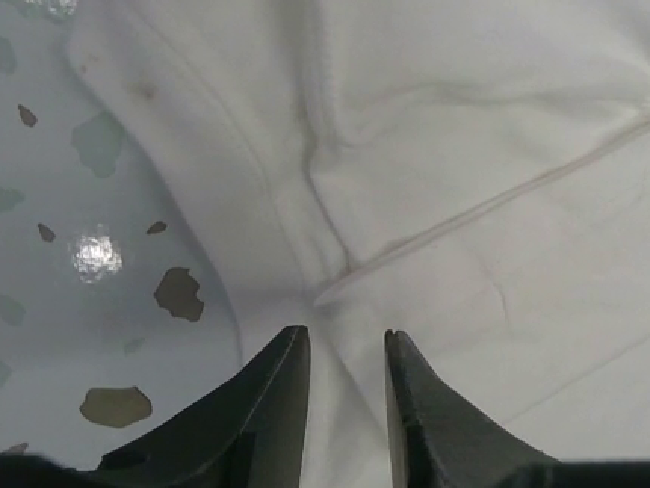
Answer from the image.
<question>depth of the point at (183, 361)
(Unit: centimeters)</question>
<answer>roughly 17.4 centimeters</answer>
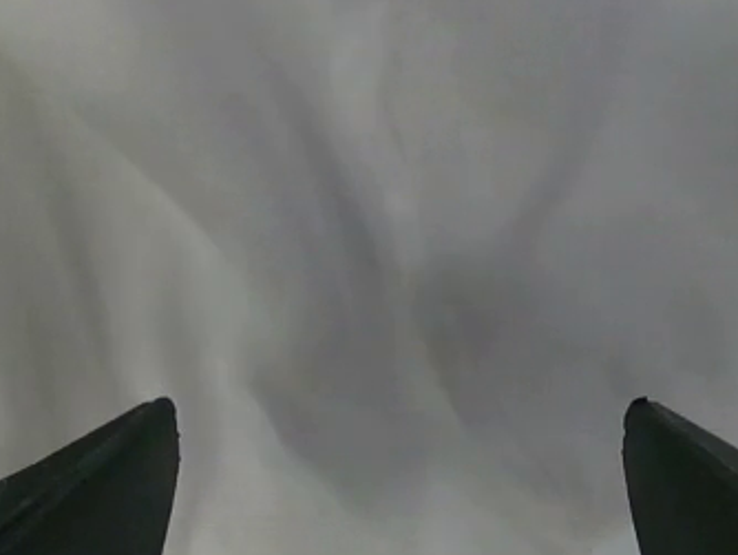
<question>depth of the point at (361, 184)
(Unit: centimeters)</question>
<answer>roughly 15.2 centimeters</answer>
